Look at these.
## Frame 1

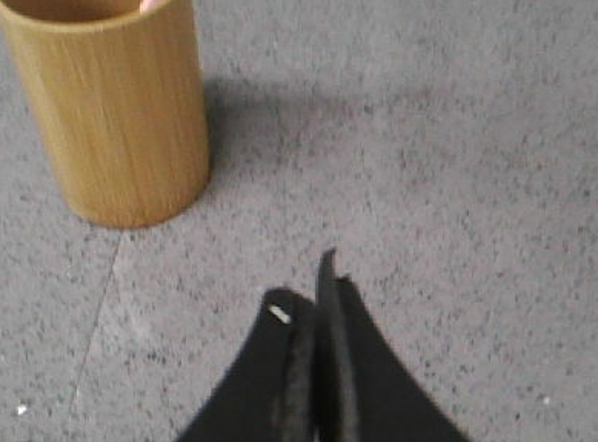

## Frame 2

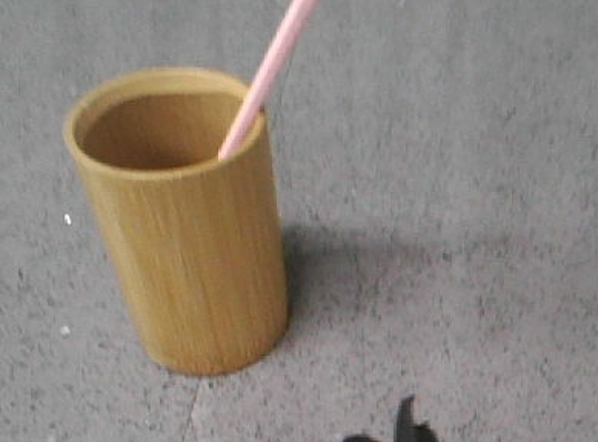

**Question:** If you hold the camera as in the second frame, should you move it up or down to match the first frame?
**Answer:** down

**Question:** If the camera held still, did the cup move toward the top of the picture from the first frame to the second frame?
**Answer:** no

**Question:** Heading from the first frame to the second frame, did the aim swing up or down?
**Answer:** up

